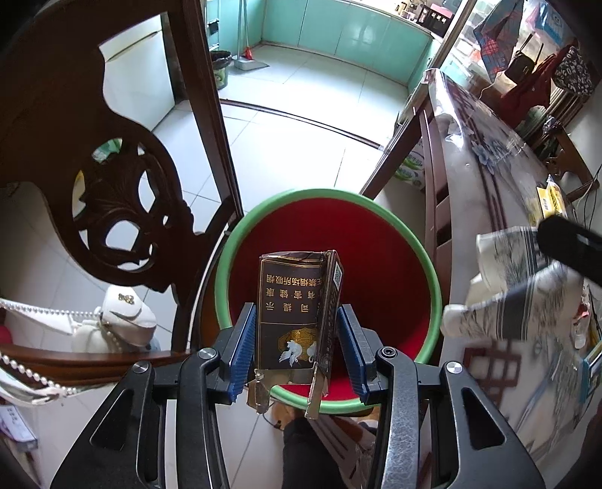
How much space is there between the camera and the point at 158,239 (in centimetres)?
25.0

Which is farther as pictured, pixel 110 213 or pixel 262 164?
pixel 262 164

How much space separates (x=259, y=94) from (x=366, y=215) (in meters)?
1.535

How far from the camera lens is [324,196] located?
265 millimetres

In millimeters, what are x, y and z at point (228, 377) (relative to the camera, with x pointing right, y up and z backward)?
(-24, -45, -69)

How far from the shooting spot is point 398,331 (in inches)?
10.29

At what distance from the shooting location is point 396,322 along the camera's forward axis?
27.5cm

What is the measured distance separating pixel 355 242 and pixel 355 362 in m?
0.248

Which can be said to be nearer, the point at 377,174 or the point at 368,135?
the point at 377,174

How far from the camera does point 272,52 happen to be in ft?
5.621

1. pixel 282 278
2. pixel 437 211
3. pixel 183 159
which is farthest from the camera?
pixel 183 159

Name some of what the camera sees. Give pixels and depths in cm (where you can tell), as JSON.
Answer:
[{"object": "white pearl-strap bag", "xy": [124, 323], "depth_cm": 22.2}, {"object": "carved dark wooden chair", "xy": [124, 210], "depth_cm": 18.3}, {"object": "dark brown cigarette pack", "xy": [297, 308], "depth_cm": 11.6}, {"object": "table runner", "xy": [504, 285]}]

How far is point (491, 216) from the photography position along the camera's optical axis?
0.200m

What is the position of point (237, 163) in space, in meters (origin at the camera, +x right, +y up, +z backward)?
(-0.301, 0.425, -1.083)

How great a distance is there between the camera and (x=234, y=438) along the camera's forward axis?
62.7cm

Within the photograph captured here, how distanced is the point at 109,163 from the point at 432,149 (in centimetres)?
48.0

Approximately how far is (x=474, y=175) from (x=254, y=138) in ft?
3.821

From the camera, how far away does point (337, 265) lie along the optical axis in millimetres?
123
